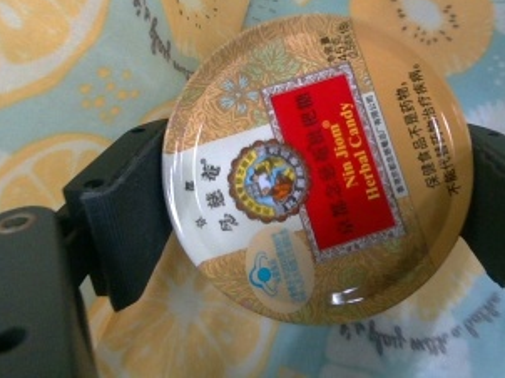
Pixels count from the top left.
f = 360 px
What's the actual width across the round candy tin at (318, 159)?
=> 0.06 m.
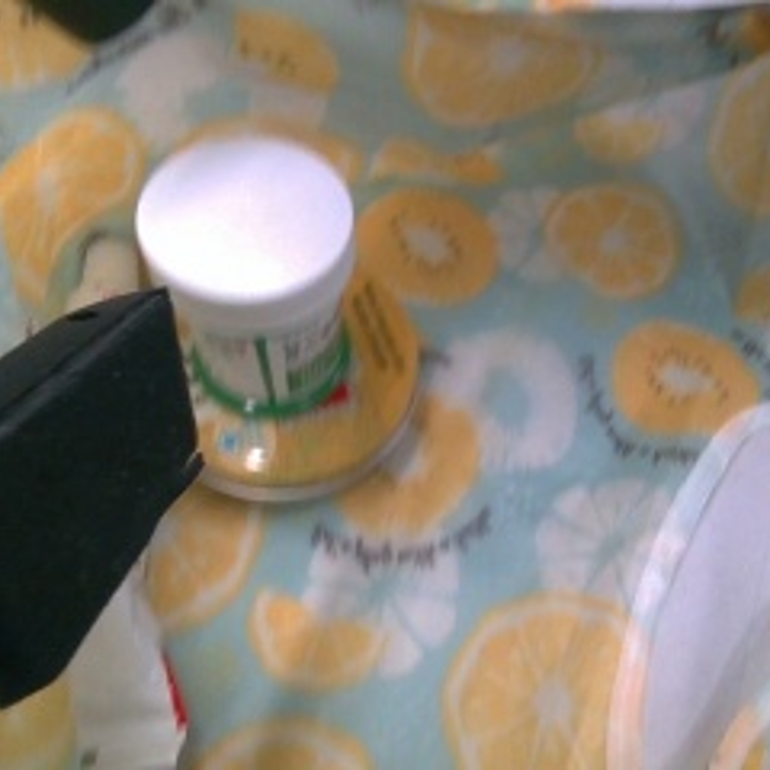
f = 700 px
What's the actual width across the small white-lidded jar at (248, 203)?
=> 0.03 m.
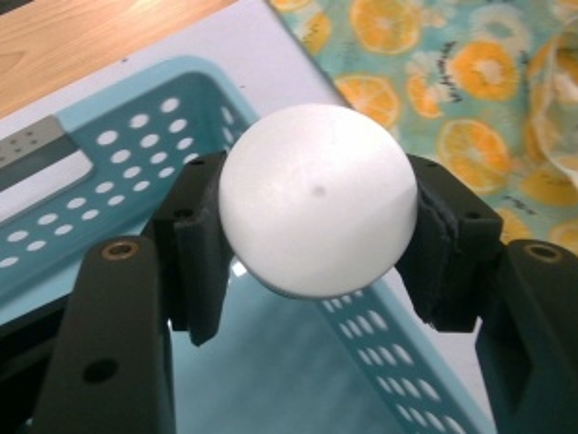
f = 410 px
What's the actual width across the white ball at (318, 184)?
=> 0.04 m.
